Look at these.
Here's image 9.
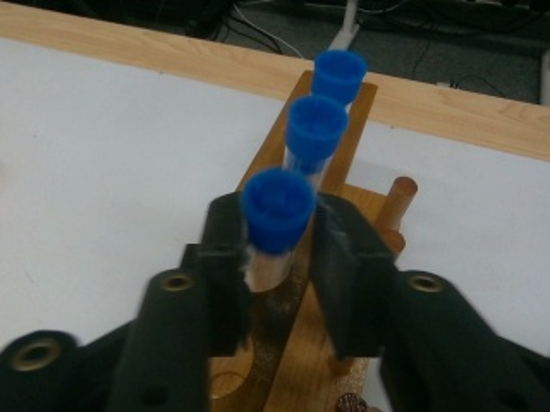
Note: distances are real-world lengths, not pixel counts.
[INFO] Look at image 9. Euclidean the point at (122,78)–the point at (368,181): 0.227 meters
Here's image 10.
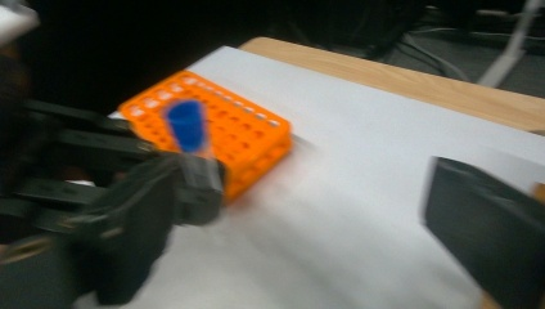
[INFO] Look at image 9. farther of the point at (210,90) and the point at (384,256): the point at (210,90)
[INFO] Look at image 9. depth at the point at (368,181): 0.252 meters
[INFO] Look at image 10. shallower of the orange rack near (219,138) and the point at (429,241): the point at (429,241)
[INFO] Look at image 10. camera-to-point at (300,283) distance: 0.237 meters
